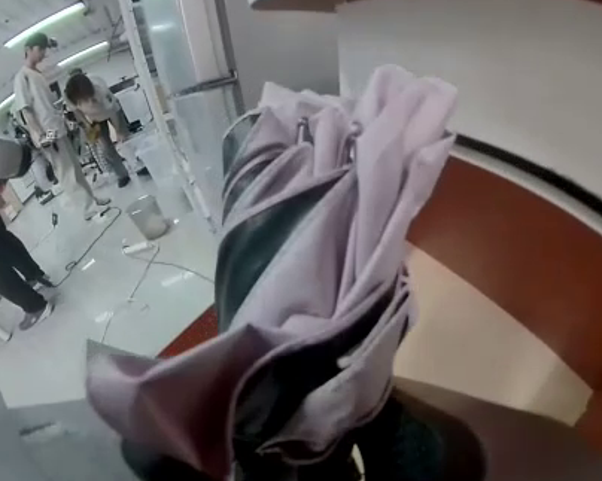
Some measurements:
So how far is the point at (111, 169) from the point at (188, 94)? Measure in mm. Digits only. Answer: 2504
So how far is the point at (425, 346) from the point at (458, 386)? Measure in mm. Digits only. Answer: 45
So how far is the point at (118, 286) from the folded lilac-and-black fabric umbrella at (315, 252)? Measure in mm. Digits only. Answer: 1348
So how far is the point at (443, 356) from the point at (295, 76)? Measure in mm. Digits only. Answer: 413
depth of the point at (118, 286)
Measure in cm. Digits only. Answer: 97.5
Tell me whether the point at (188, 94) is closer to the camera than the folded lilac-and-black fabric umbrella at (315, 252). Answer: no
